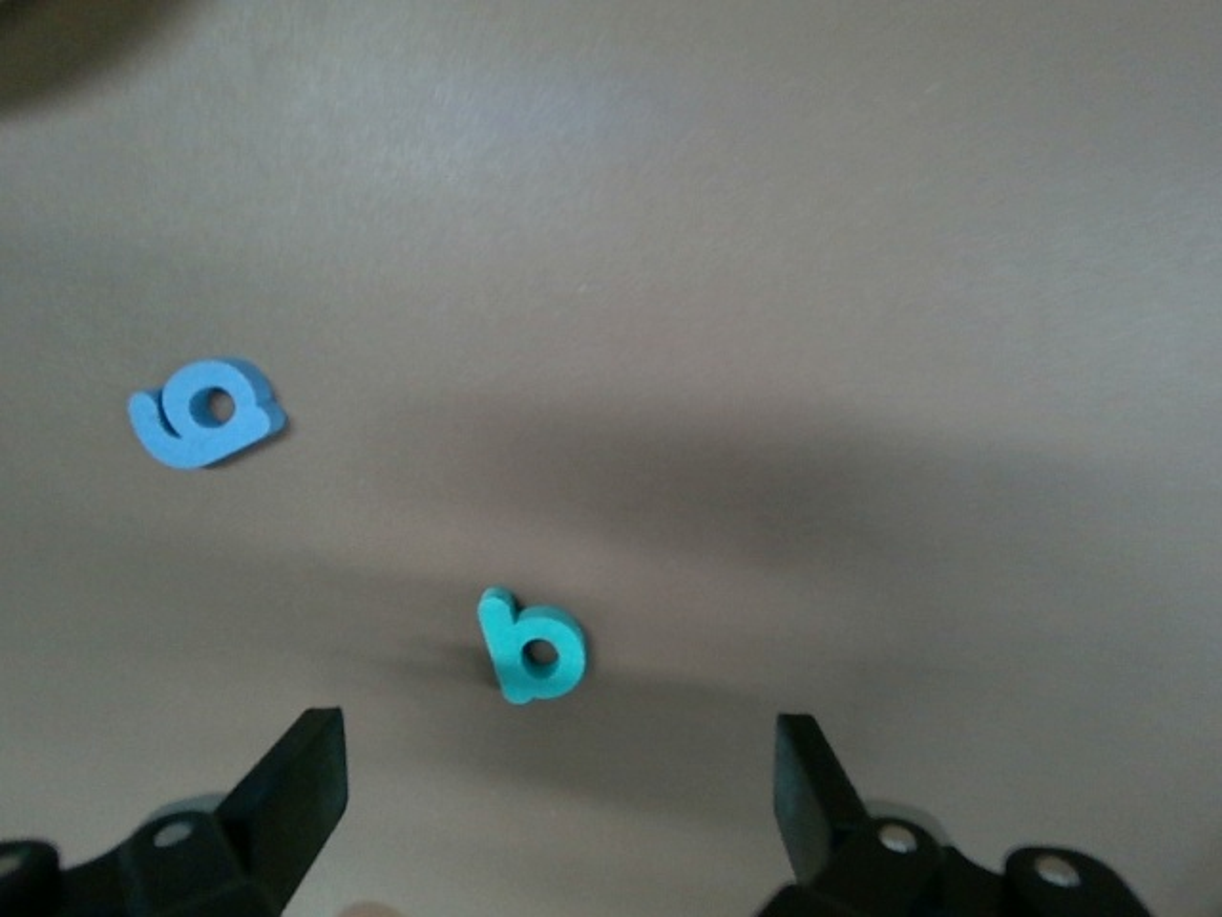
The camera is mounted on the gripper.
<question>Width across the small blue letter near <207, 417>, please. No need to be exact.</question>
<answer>24 millimeters</answer>
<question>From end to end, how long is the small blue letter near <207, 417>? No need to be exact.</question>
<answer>34 millimeters</answer>
